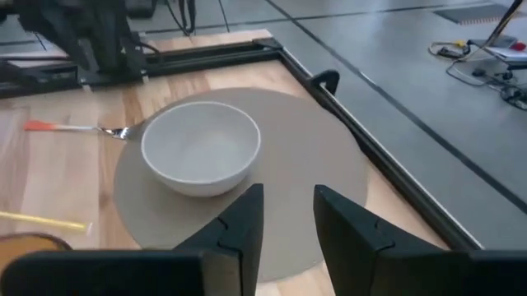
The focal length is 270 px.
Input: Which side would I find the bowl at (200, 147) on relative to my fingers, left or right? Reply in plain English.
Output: left
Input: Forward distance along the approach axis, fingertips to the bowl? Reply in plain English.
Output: 29.6 cm along the approach axis.
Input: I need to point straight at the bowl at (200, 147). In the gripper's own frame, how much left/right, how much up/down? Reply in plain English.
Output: Shift 11.0 cm left and 8.9 cm down.
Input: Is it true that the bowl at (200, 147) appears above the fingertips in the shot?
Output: Yes.
